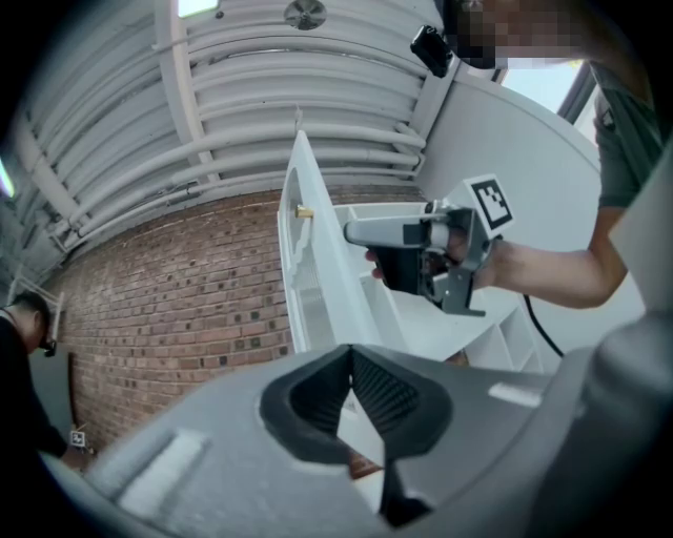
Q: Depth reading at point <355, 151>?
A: 959 mm
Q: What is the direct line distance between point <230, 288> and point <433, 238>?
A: 848 mm
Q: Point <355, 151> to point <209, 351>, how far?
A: 1424 mm
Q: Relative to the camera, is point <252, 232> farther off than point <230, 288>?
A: yes
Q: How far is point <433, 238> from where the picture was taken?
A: 142 mm
